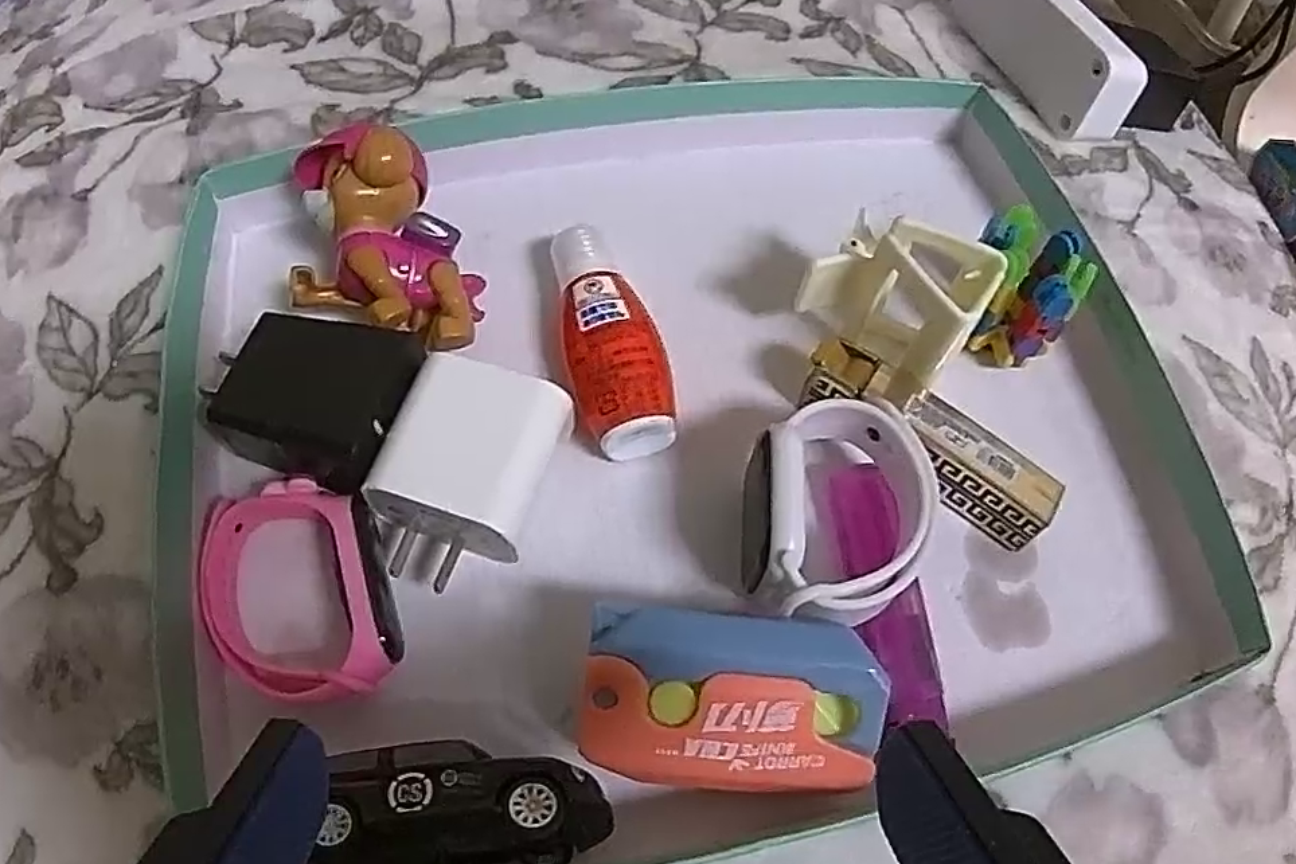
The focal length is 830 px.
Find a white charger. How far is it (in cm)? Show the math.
Position in the image: (476, 433)
Edge pixels: (383, 444), (531, 502)
Size in the image = √((531 − 383)² + (502 − 444)²) = 159 px
Actual size ≈ 4.0 cm
Distance = focal length × actual size ÷ size in the image = 830 × 4.0 ÷ 159 = 20.9 cm
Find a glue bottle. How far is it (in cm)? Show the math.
Position in the image: (617, 372)
Edge pixels: (562, 354), (657, 328)
Size in the image = √((657 − 562)² + (354 − 328)²) = 98 px
Actual size ≈ 2.7 cm
Distance = focal length × actual size ÷ size in the image = 830 × 2.7 ÷ 98 = 22.9 cm
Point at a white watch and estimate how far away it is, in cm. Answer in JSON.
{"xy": [775, 488], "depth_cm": 19.1}
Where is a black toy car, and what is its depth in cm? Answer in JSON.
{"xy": [432, 804], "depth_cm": 16.6}
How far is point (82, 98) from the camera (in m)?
0.303
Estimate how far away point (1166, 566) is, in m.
0.217
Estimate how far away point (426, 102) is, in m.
0.291
